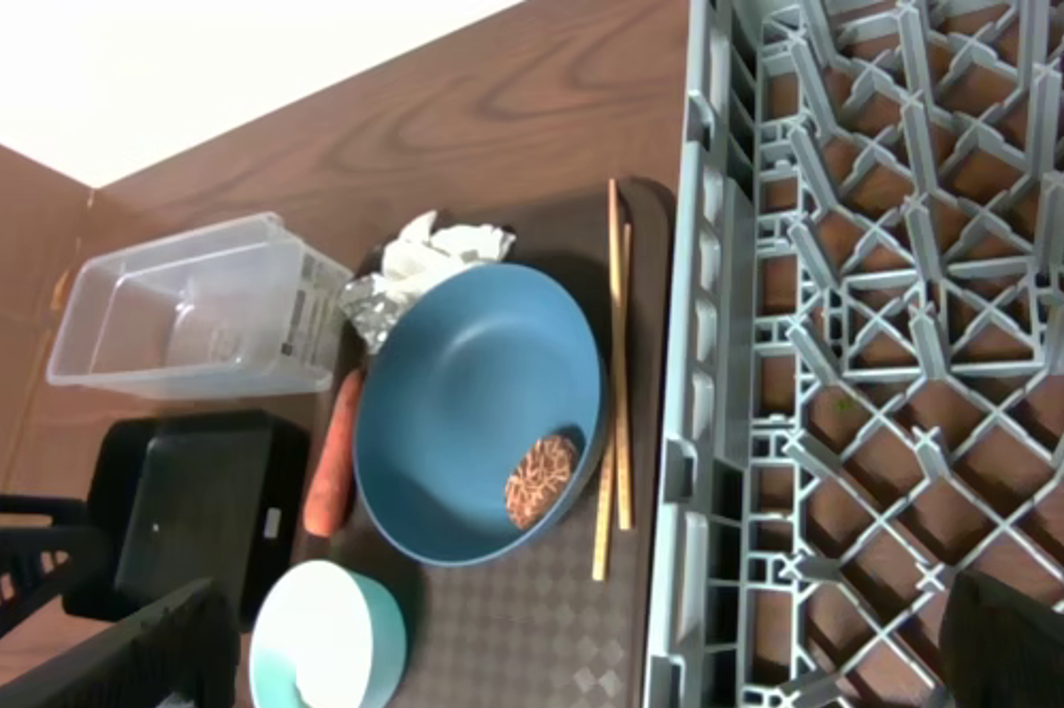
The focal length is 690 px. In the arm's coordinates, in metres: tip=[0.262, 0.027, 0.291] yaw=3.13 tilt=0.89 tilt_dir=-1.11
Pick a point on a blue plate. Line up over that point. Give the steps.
Blue plate: at (487, 372)
Where the gripper would land: (890, 625)
Gap right in the image ≈ -0.259 m
Gap up in the image ≈ 0.174 m
Image right, in the arm's axes = (cos(yaw), sin(yaw)) = (cos(3.13), sin(3.13)) = (-1.000, 0.012)
Image up, in the arm's axes = (-sin(yaw), cos(yaw)) = (-0.012, -1.000)
Move = gap right × image right + gap up × image up = -0.259 × (-1.000, 0.012) + 0.174 × (-0.012, -1.000) = (0.257, -0.177) m
Target = tip + move = (0.262, 0.027) + (0.257, -0.177) = (0.519, -0.150) m
Length of the move = √(0.257² + (-0.177)²) = 0.312 m
Lined up before moving (within 0.02 m)? 0.312 ≥ 0.02, so no
